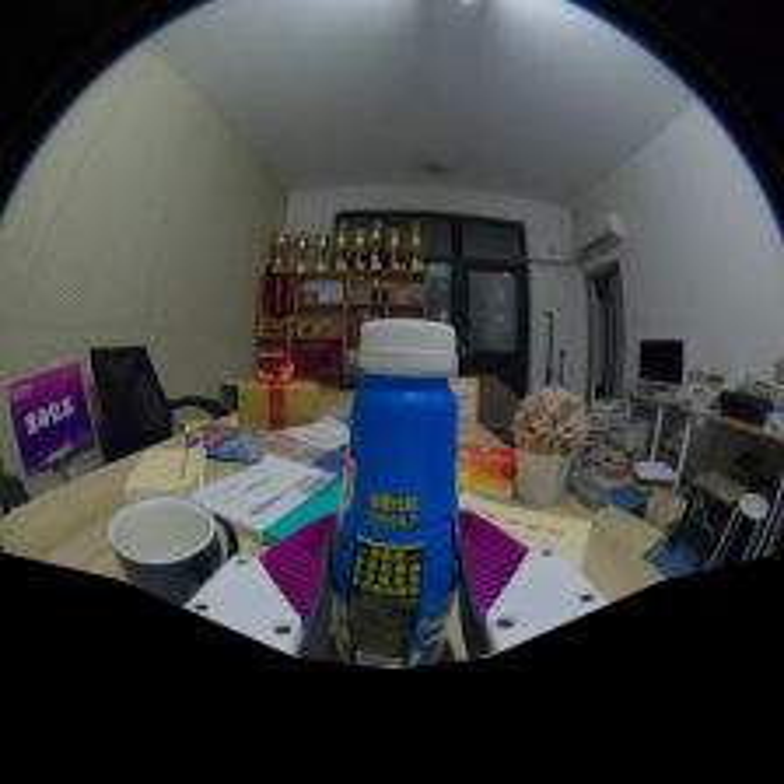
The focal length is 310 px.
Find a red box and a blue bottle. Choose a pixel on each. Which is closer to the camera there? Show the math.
Red box: at (278, 397), depth ≈ 77.8 cm
Blue bottle: at (400, 474), depth ≈ 9.1 cm
Depths: 9.1 < 77.8
Closer: blue bottle
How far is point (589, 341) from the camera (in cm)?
344.3
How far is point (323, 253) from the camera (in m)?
3.138
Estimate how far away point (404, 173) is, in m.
2.900
